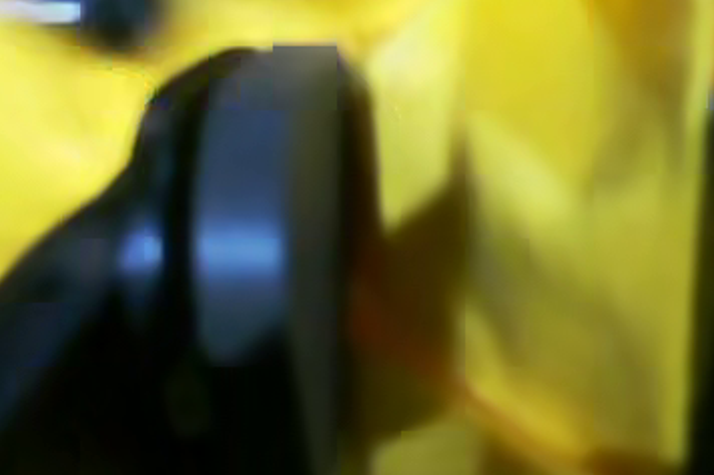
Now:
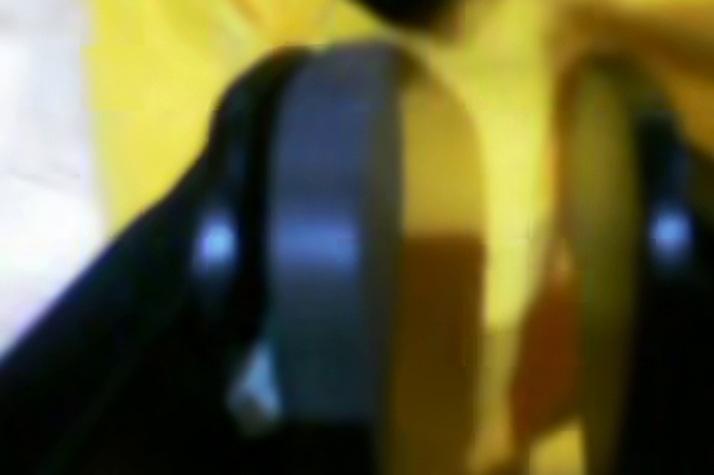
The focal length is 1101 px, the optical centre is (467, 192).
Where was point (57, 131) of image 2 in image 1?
out of view
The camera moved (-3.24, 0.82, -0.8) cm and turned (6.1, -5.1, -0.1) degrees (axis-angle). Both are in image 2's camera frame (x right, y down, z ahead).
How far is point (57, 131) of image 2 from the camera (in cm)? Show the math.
Same point in image 1: out of view, so can't triangulate
Depth: about 21.4 cm
